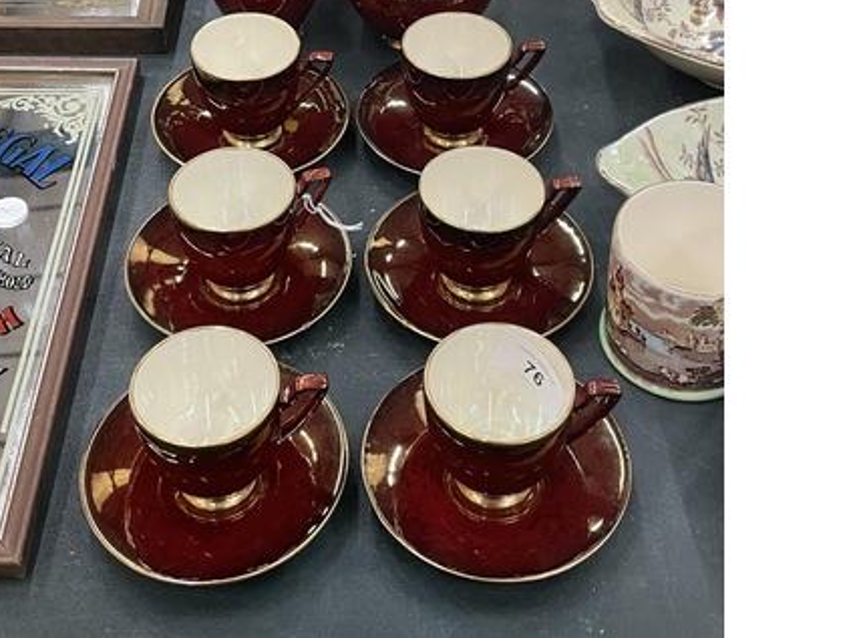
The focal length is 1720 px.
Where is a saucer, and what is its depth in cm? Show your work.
Pixel: (210, 542)
Edges: (85, 514), (343, 490)
Apparent size = sqrt((343 - 85)^2 + (514 - 490)^2) = 259 px
Real size ≈ 13.5 cm
Depth = focal length * real size / apparent size = 1720 * 13.5 / 259 = 89.7 cm
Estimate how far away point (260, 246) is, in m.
0.962
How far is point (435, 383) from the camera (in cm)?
89.0
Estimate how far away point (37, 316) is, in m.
0.997
